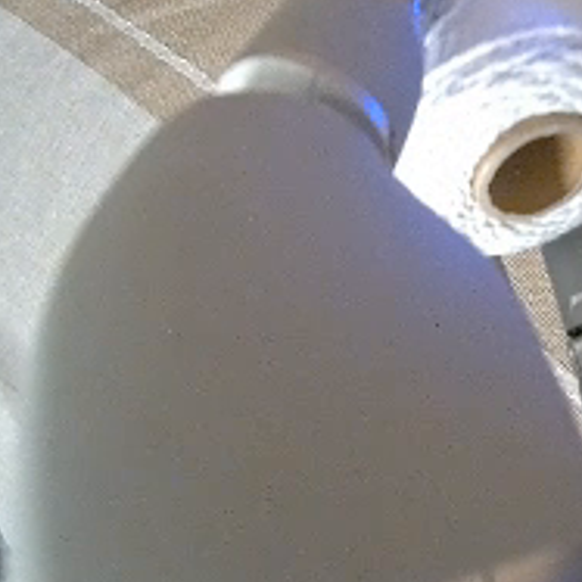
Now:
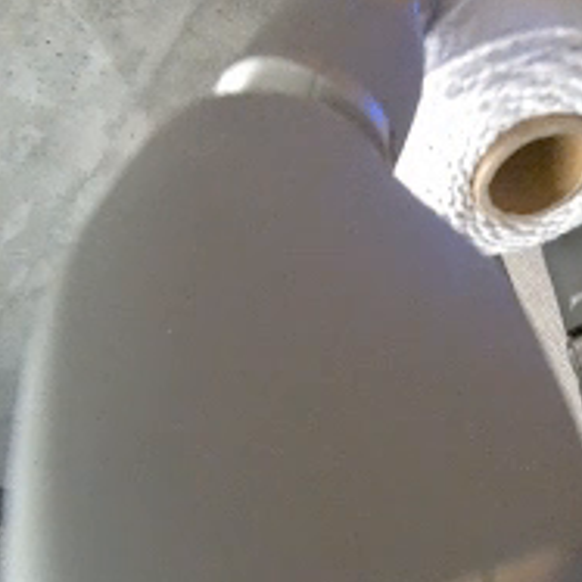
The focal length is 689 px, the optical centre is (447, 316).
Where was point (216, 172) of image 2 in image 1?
on the gripper
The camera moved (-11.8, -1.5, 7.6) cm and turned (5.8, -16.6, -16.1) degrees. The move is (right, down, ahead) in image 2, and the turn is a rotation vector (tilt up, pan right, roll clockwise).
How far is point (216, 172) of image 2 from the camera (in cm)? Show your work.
Same point in image 1: it moves with the camera, so can't triangulate
Estimated depth ≈ 6.2 cm
